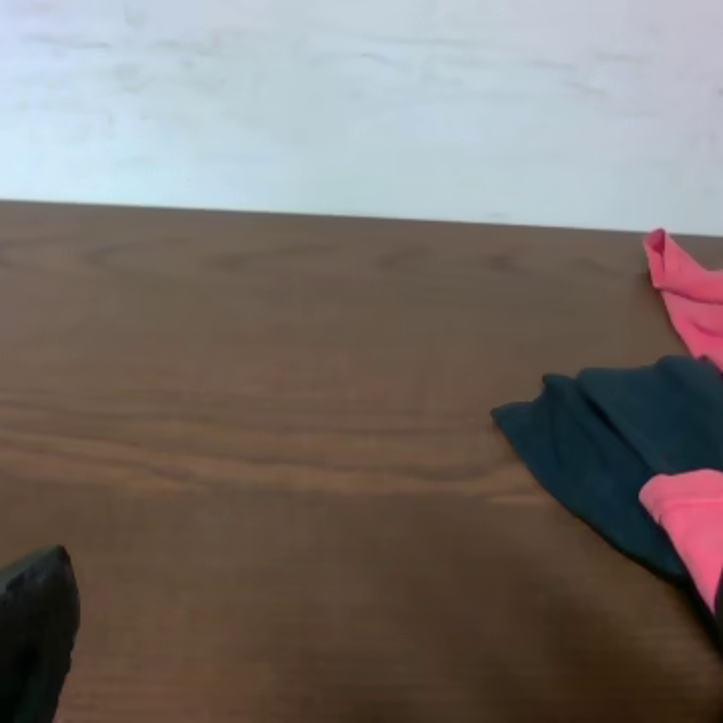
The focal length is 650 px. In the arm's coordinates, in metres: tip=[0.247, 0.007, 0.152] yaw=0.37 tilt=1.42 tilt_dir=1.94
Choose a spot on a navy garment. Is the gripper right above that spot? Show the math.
Navy garment: pixel (619, 424)
Where the gripper would land: below the picture
Offset right in the picture ≈ 0.124 m
Offset up in the picture ≈ 0.212 m
Picture right, in the arm's axes = (cos(yaw), sin(yaw)) = (cos(0.37), sin(0.37)) = (0.932, 0.362)
Picture up, in the arm's axes = (-sin(yaw), cos(yaw)) = (-0.362, 0.932)
Move = offset right × picture right + offset up × picture up = 0.124 × (0.932, 0.362) + 0.212 × (-0.362, 0.932) = (0.039, 0.242) m
Goal = tip + move = (0.247, 0.007) + (0.039, 0.242) = (0.286, 0.249) m
Length of the move = √(0.039² + 0.242²) = 0.245 m
Lined up (within 0.02 m)? 0.245 ≥ 0.02, so no
